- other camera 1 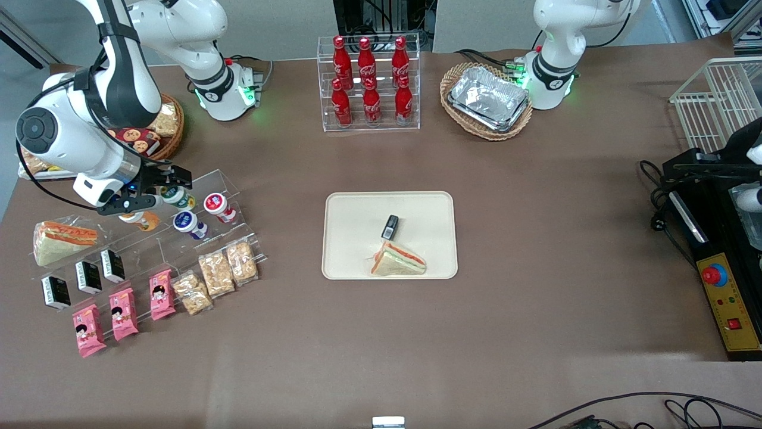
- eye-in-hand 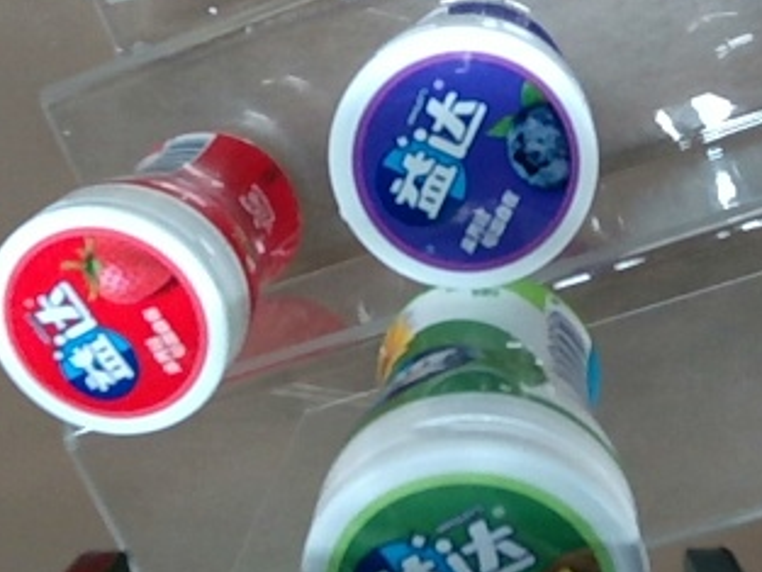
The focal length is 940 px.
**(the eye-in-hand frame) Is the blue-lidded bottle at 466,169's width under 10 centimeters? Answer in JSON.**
{"answer": true}

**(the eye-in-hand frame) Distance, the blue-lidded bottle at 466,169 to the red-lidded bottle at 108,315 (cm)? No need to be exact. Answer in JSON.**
{"answer_cm": 8}

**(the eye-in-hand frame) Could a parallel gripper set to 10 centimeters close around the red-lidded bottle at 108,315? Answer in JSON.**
{"answer": true}

